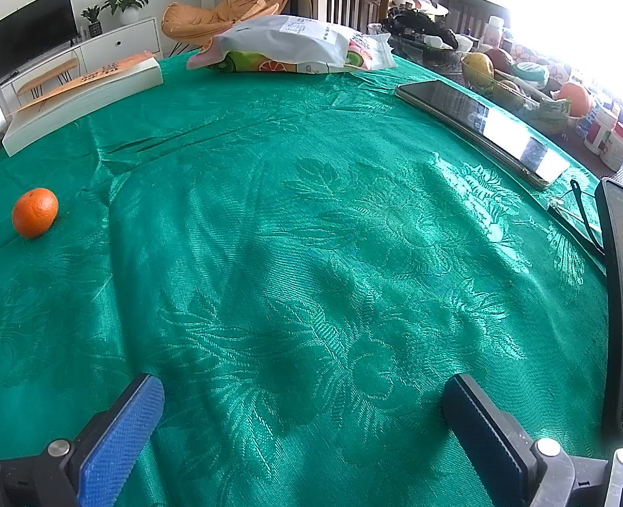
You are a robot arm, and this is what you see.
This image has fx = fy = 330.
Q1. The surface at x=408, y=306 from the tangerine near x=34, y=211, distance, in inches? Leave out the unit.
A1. 8.4

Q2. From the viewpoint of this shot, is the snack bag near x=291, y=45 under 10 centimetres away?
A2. nope

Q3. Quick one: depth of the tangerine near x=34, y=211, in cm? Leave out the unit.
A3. 14.6

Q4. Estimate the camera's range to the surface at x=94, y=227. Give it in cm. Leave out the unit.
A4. 16.0

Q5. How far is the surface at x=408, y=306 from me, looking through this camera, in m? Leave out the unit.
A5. 0.131

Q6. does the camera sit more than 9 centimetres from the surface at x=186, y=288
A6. yep

